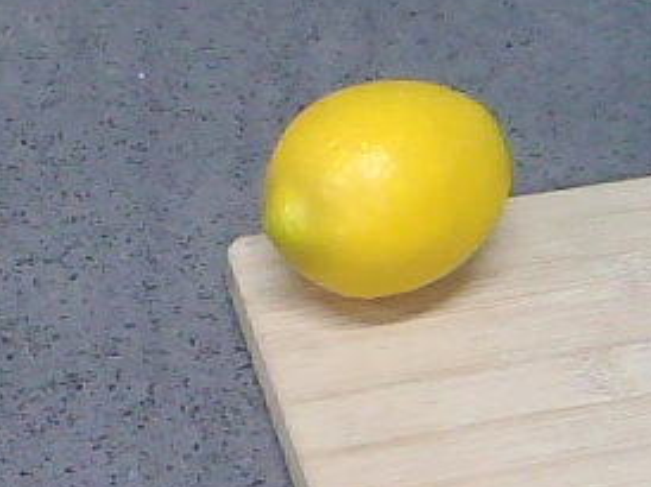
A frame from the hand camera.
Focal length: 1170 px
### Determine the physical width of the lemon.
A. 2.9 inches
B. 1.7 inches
A. 2.9 inches

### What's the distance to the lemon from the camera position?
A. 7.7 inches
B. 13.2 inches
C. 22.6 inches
B. 13.2 inches

